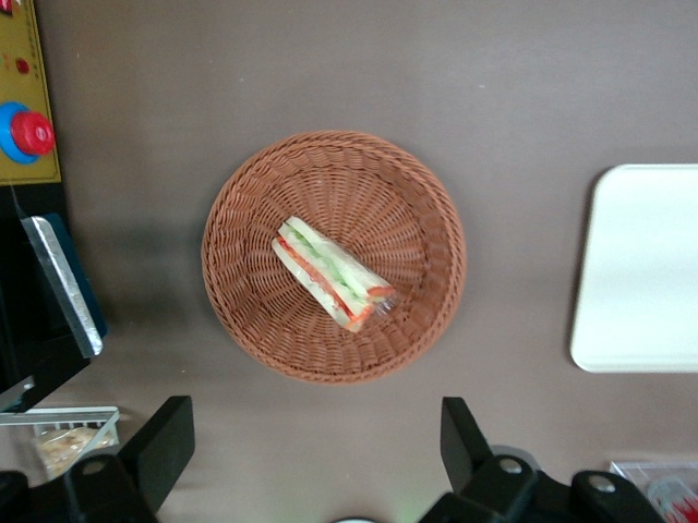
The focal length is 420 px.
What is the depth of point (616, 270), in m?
0.521
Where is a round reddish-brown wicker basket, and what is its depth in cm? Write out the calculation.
Location: (425, 233)
Edge pixels: (201, 257), (465, 257)
Span in the image = 465 - 201 = 264 px
Real span ≈ 29.1 cm
Distance = focal length · real span / span in the image = 420 · 29.1 / 264 = 46.3 cm
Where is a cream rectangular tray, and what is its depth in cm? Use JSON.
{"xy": [644, 267], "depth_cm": 52.0}
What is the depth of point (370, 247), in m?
0.499
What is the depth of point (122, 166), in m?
0.497
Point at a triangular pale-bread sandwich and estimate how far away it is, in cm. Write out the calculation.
Location: (329, 274)
Edge pixels: (313, 296), (346, 252)
Span in the image = √((346 - 313)² + (296 - 252)²) = 55 px
Real span ≈ 5.7 cm
Distance = focal length · real span / span in the image = 420 · 5.7 / 55 = 43.5 cm
